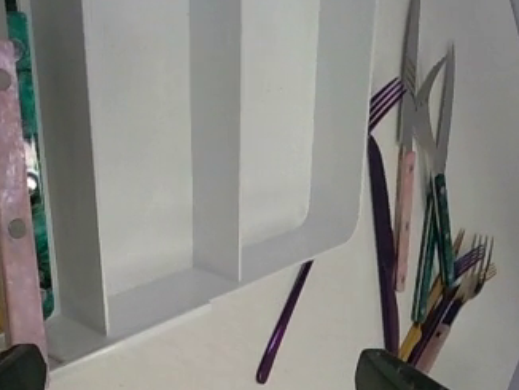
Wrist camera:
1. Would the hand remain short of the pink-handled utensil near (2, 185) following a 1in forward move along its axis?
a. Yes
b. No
a
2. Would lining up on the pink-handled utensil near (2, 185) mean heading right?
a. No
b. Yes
a
